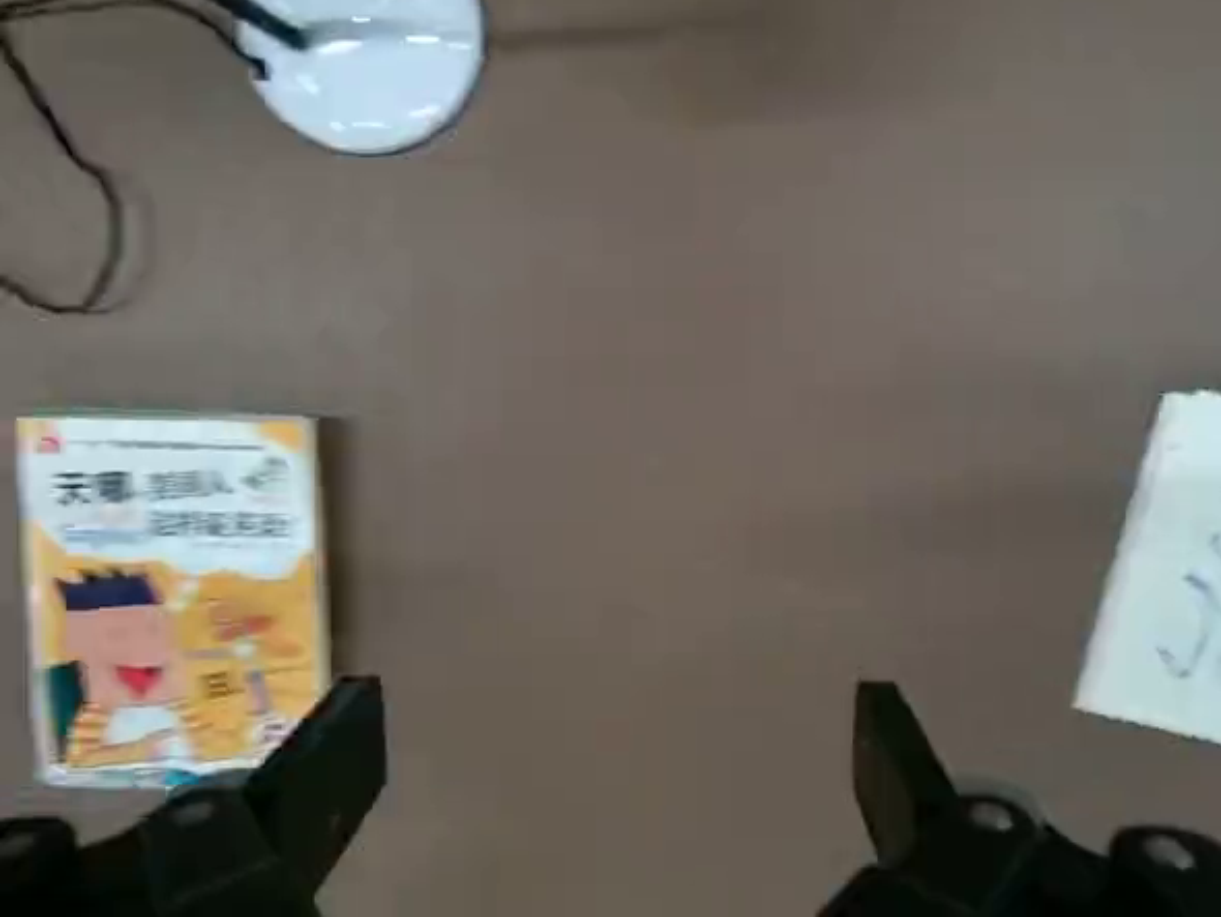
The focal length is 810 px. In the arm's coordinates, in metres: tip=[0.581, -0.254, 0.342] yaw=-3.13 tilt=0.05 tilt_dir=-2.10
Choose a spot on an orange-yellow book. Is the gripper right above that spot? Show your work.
Orange-yellow book: at (172, 524)
Where the gripper would land: (648, 466)
Error right in the image: about -0.287 m
Error up in the image: about -0.031 m
Image right, in the arm's axes = (cos(yaw), sin(yaw)) = (cos(-3.13), sin(-3.13)) = (-1.000, -0.012)
Image up, in the arm's axes = (-sin(yaw), cos(yaw)) = (0.012, -1.000)
Move = error right * image right + error up * image up = -0.287 * (-1.000, -0.012) + (-0.031) * (0.012, -1.000) = (0.287, 0.034) m
Goal = tip + move = (0.581, -0.254) + (0.287, 0.034) = (0.868, -0.220) m
Length of the move = sqrt(0.287^2 + 0.034^2) = 0.289 m
Lined up (within 0.02 m)? 0.289 >= 0.02, so no
